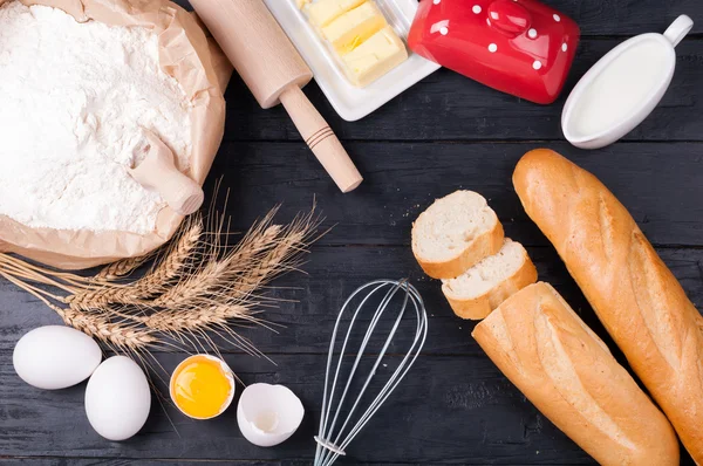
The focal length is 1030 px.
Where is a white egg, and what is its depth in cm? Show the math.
Location: (55, 357)
Edges: (13, 360), (101, 355)
Size in the image = √((101 - 13)² + (360 - 355)²) = 88 px
Actual size ≈ 5.7 cm
Distance from the camera = focal length × actual size / size in the image = 1030 × 5.7 / 88 = 66.7 cm
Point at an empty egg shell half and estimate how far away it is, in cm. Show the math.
Location: (268, 413)
Edges: (237, 418), (304, 410)
Size in the image = √((304 - 237)² + (418 - 410)²) = 67 px
Actual size ≈ 4.4 cm
Distance from the camera = focal length × actual size / size in the image = 1030 × 4.4 / 67 = 67.6 cm
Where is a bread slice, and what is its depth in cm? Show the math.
Location: (456, 234)
Edges: (417, 261), (491, 208)
Size in the image = √((491 - 417)² + (261 - 208)²) = 91 px
Actual size ≈ 5.9 cm
Distance from the camera = focal length × actual size / size in the image = 1030 × 5.9 / 91 = 66.8 cm
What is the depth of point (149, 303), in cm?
69.0
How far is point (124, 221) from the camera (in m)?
0.664
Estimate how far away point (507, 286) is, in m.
0.665
